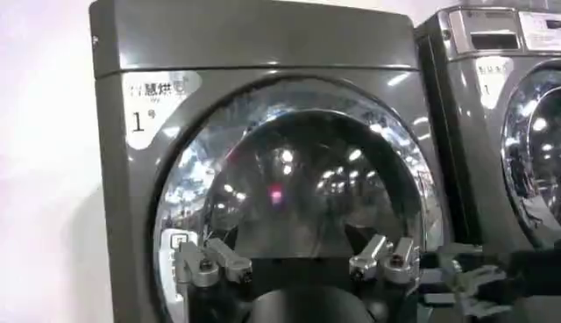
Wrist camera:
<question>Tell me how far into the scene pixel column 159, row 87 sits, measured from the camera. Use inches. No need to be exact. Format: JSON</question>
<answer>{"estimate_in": 17}</answer>
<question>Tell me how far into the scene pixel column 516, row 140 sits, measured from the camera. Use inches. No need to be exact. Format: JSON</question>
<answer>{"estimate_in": 25}</answer>
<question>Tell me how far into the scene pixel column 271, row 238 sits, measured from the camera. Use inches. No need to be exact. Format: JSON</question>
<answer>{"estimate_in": 19}</answer>
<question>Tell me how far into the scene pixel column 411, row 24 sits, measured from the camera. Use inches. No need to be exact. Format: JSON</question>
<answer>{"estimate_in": 25}</answer>
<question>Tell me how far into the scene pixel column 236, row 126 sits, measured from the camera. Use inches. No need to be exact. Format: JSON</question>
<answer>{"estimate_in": 18}</answer>
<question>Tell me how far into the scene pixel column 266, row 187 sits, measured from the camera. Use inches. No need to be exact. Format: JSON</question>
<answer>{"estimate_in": 20}</answer>
